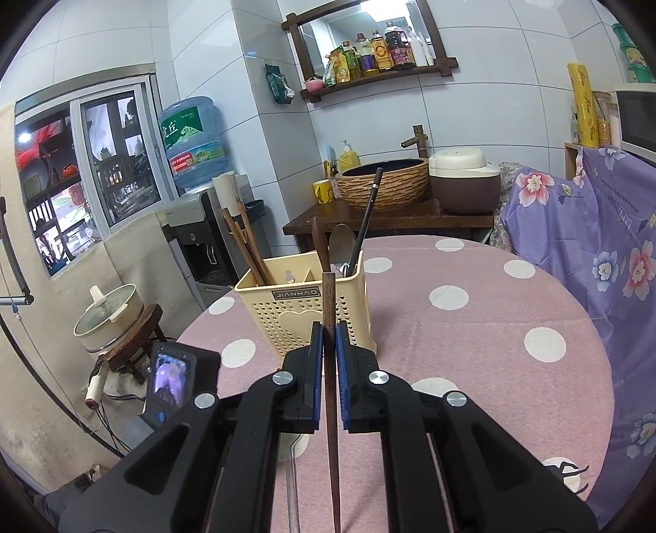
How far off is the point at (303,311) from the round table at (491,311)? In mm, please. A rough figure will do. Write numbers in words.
Two hundred ninety-three millimetres.
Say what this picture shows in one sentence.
A gripper holds a thin brown stick in front of a cream utensil basket on a pink polka-dot table in a tiled room.
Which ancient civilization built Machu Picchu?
The Inca
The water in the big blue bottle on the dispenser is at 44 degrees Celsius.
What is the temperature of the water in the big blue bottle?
44 degrees Celsius
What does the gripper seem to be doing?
It seems to be putting a thin brown stick, like a chopstick, into the utensil basket or taking it out.
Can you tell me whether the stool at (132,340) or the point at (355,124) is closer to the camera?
The stool at (132,340).
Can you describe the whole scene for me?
A black gripper reaches over a round table with a pink polka-dot cover, holding a thin brown stick near a cream utensil basket. Around it are a purple floral cloth, a water dispenser with a large blue bottle, a pot on a small wooden stool, and a wooden counter with a round basin. The walls are covered in light tiles, with a window on the left and a mirror shelf of bottles above.
